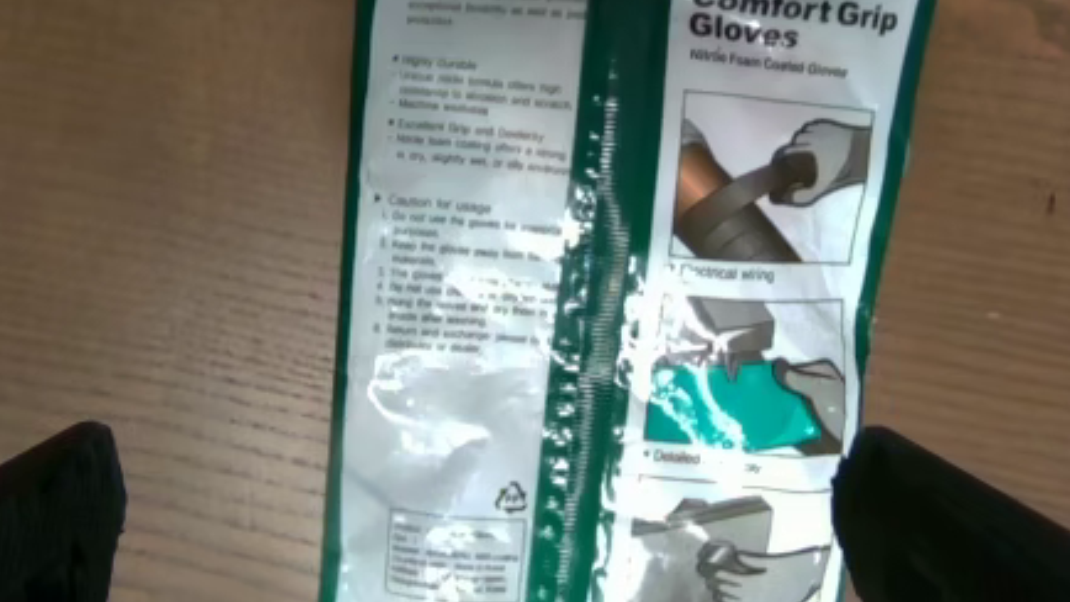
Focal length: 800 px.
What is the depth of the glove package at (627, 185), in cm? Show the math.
Actual span: about 13.4 cm
Endpoints: (352, 168), (893, 202)
Span in pixels = sqrt((893 - 352)^2 + (202 - 168)^2) = 542 px
Distance = focal length * actual span / span in pixels = 800 * 13.4 / 542 = 19.8 cm
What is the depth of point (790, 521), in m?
0.196
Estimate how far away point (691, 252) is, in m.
0.187
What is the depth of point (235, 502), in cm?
21.4
